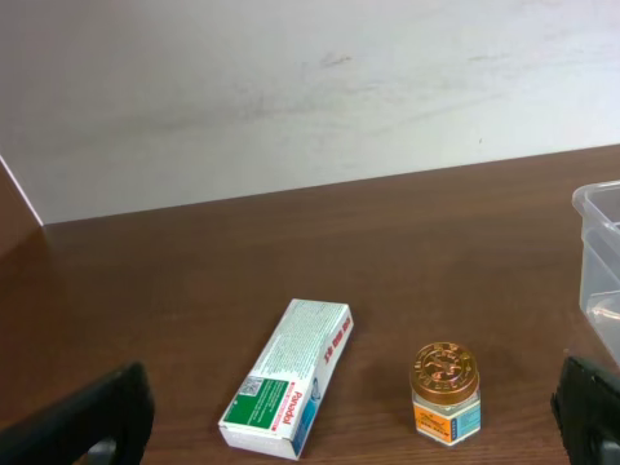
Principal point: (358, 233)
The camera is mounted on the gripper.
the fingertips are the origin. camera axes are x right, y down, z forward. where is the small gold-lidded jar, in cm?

[5.0, 4.4, 14.5]

